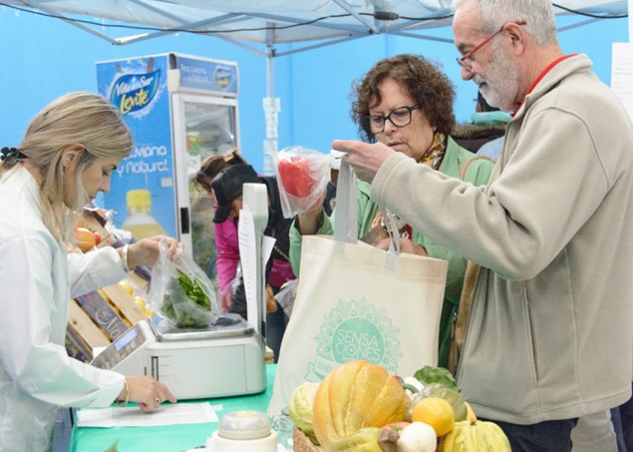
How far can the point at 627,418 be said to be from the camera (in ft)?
12.5

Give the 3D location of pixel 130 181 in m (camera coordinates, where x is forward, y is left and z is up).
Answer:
(5.91, 1.34, 0.32)

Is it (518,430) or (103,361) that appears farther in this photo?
(103,361)

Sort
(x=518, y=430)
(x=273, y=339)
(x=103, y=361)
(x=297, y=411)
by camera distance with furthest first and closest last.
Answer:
(x=273, y=339), (x=103, y=361), (x=518, y=430), (x=297, y=411)

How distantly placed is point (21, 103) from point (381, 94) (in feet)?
18.6

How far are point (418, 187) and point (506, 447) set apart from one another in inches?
20.7

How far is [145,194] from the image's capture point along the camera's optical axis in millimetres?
5810

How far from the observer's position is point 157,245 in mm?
2462

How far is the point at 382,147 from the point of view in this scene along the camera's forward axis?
1.58 metres

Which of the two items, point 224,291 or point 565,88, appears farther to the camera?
point 224,291

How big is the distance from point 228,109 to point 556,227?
510 cm

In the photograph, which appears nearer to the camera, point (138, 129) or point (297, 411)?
point (297, 411)

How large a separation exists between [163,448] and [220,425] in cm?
52

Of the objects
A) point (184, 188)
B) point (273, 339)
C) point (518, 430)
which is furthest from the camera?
point (184, 188)

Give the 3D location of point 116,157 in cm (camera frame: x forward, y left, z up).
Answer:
(198, 48, 17)

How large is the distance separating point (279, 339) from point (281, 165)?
2577 mm

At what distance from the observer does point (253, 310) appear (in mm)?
2336

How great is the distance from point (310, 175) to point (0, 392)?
83cm

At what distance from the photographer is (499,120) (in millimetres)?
3510

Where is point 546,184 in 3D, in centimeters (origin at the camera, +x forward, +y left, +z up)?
(146, -40, 7)

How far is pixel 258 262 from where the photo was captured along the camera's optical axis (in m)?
2.28

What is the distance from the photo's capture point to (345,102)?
9524mm

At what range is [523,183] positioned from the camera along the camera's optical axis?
4.81ft
